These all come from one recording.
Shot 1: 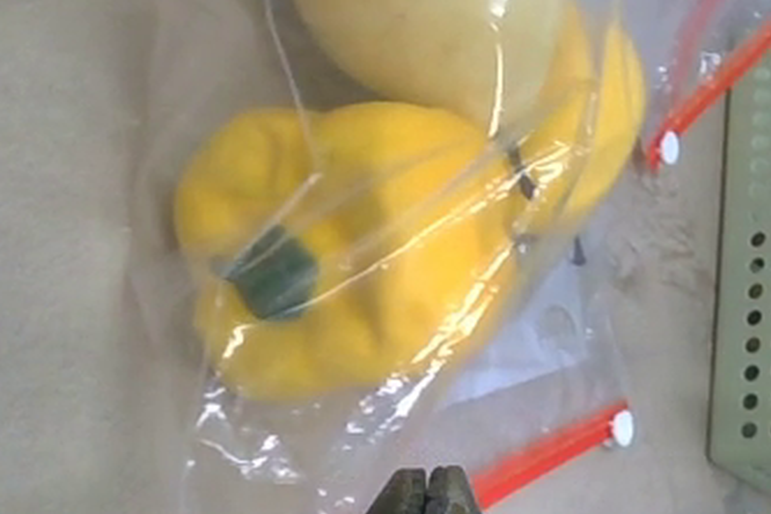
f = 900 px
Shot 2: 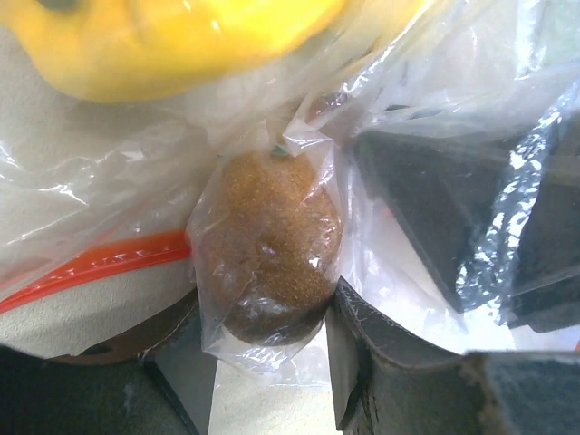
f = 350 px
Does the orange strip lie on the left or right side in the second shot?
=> Left.
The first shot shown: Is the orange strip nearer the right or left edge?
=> Right.
